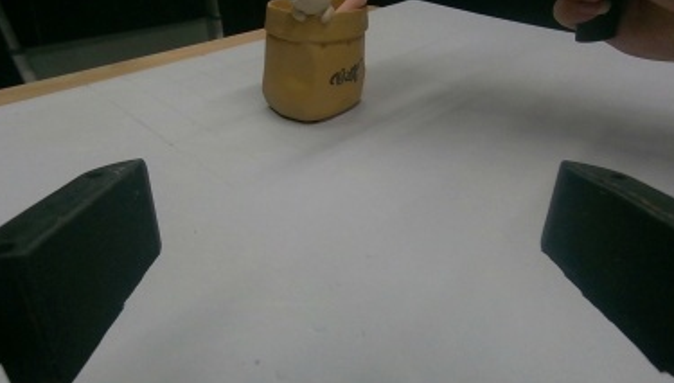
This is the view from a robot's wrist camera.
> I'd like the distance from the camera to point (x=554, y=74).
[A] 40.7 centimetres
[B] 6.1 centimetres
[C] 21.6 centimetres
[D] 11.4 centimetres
A
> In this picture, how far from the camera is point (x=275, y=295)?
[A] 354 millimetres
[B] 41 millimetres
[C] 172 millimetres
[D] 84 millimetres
C
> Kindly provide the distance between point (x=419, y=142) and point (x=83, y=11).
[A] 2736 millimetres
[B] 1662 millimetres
B
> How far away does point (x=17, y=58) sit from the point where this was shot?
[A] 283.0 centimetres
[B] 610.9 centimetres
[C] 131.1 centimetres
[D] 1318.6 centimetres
C
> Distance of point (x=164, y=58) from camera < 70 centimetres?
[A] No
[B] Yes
B
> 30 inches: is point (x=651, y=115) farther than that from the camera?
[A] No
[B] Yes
A
